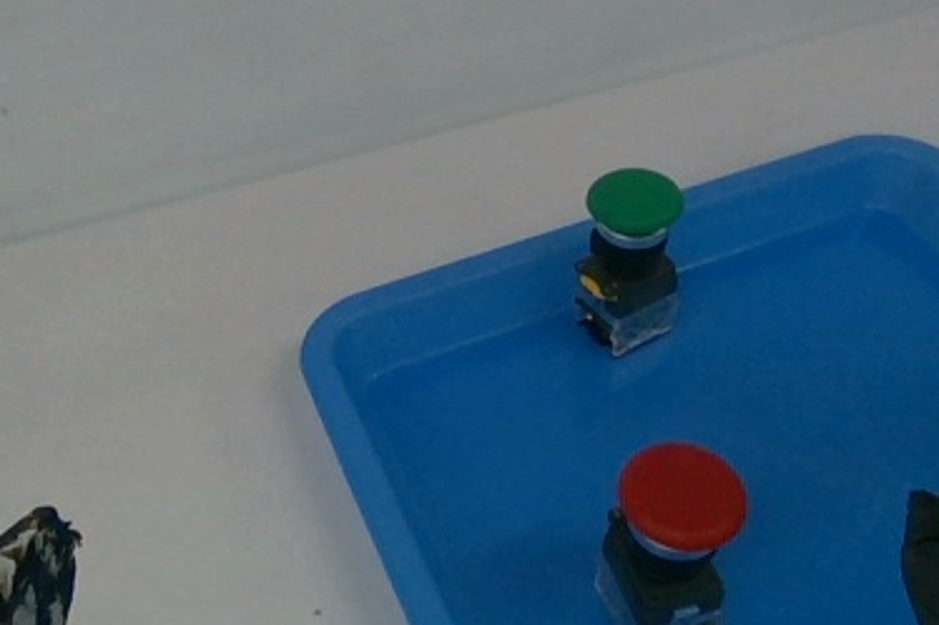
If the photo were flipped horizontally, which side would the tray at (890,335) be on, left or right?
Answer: left
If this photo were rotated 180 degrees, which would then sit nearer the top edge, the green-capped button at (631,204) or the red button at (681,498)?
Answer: the red button
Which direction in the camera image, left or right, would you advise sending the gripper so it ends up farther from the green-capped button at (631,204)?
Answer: left
